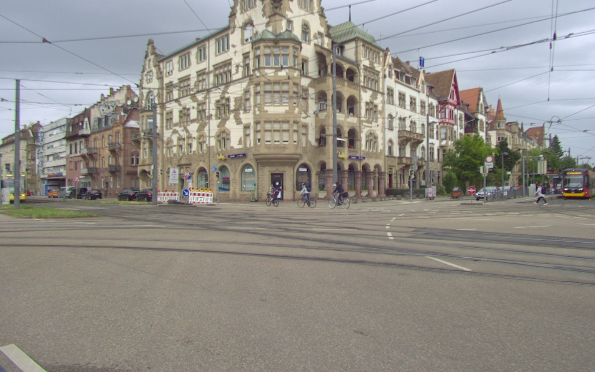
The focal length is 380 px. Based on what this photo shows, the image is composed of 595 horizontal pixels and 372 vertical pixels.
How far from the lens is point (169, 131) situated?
165 feet

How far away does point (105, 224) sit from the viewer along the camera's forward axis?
16801mm

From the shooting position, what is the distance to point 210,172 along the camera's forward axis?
144 ft

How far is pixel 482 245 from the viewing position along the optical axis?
30.7ft

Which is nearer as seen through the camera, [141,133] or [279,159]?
[279,159]

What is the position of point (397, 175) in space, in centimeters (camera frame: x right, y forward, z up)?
(1394, 5337, 136)

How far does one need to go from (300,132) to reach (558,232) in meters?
28.8

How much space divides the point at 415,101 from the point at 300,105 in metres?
26.8

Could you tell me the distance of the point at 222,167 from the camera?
42.5m

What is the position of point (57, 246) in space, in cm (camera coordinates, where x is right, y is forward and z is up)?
(-612, 984, -151)

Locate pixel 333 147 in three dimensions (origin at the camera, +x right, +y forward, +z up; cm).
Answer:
(380, 4018, 396)

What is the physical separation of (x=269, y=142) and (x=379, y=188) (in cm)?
2010

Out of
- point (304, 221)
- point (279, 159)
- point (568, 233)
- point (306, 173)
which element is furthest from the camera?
point (306, 173)

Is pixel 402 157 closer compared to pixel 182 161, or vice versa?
pixel 182 161

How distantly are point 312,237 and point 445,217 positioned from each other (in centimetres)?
960

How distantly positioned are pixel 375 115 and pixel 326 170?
11.4 metres

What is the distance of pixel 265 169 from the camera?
1470 inches

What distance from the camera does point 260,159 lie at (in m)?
36.5

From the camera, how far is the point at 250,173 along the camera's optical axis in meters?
39.4

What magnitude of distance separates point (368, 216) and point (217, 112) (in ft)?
93.7

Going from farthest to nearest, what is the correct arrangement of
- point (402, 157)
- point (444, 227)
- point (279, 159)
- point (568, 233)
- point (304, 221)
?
point (402, 157) → point (279, 159) → point (304, 221) → point (444, 227) → point (568, 233)

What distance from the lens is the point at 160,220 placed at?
18859mm

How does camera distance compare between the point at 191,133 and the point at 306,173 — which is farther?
the point at 191,133
